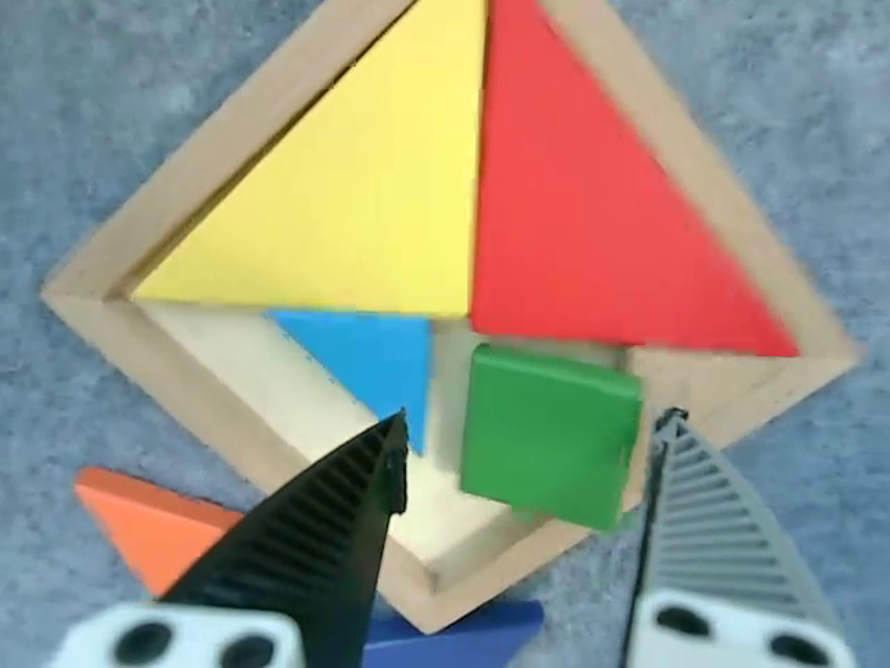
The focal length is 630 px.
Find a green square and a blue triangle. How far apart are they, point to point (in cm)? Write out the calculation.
Green square: pixel (549, 434), depth ≈ 13.1 cm
Blue triangle: pixel (370, 356), depth ≈ 13.2 cm
Offset across the image ≈ 4.1 cm
Depth offset = 13.2 - 13.1 = 0.1 cm
Distance = √(offset across the image² + depth offset²) = √(4.1² + 0.1²) = 4.1 cm
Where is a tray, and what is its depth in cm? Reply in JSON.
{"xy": [104, 313], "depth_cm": 13.1}
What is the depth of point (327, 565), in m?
0.089
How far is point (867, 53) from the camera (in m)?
0.118
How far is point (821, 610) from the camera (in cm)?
7.6
